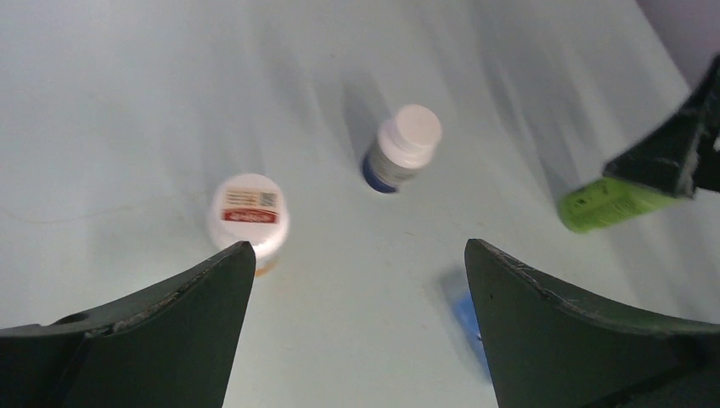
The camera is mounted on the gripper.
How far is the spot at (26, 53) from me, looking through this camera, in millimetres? 308 millimetres
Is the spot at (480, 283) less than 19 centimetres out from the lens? yes
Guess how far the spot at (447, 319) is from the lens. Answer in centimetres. 32.9 centimetres
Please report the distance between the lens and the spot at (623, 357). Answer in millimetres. 59 millimetres
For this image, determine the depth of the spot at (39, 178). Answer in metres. 0.277 metres
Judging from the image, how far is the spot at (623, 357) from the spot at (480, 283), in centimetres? 7.1 centimetres
